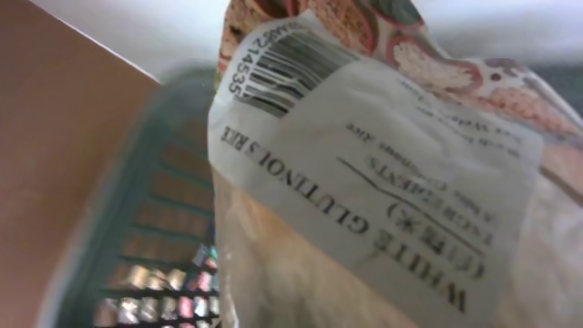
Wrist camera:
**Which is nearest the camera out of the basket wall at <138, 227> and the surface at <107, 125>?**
That's the basket wall at <138, 227>.

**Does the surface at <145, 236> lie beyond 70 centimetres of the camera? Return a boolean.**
false

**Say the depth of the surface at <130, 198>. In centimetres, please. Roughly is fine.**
Its depth is about 30 centimetres.

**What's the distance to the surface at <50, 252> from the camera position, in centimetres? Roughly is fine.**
I'd say 78 centimetres.

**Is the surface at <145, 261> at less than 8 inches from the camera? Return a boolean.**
false

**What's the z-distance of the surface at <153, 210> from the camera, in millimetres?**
Its depth is about 317 millimetres.

